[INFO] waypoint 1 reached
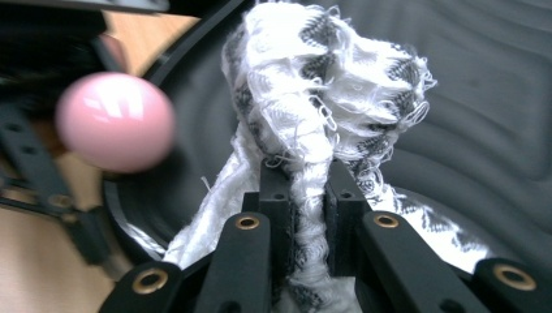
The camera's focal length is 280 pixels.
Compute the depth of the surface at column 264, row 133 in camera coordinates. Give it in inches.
about 3.5 inches
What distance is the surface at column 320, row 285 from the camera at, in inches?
about 3.2 inches
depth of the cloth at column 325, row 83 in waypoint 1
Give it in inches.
about 3.6 inches
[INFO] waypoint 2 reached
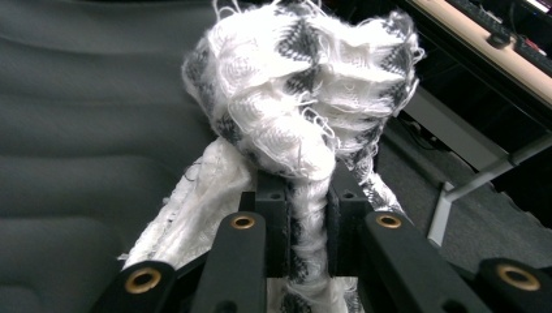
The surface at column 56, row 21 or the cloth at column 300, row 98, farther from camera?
the surface at column 56, row 21
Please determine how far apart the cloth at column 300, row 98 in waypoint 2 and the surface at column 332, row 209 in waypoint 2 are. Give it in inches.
about 1.4 inches
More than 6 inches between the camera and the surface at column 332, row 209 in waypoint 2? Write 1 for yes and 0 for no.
0
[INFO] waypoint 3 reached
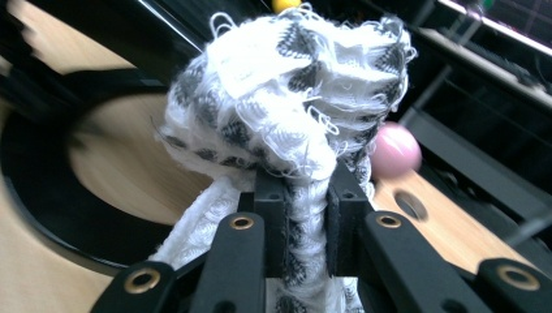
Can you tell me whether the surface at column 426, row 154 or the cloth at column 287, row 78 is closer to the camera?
the cloth at column 287, row 78
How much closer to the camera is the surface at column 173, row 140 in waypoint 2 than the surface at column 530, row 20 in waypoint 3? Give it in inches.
31.6 inches
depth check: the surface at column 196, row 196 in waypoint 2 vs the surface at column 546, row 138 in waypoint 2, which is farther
the surface at column 546, row 138 in waypoint 2
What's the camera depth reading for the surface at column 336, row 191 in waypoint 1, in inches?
about 3.1 inches
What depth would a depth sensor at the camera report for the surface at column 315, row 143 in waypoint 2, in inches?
about 3.4 inches
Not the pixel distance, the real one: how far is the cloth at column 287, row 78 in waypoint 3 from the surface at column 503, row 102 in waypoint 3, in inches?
about 65.8 inches
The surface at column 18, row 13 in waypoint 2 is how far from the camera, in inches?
about 12.6 inches
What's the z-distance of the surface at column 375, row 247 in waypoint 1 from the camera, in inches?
about 2.4 inches
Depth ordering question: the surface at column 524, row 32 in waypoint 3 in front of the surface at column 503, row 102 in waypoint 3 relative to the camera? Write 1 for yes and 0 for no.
1
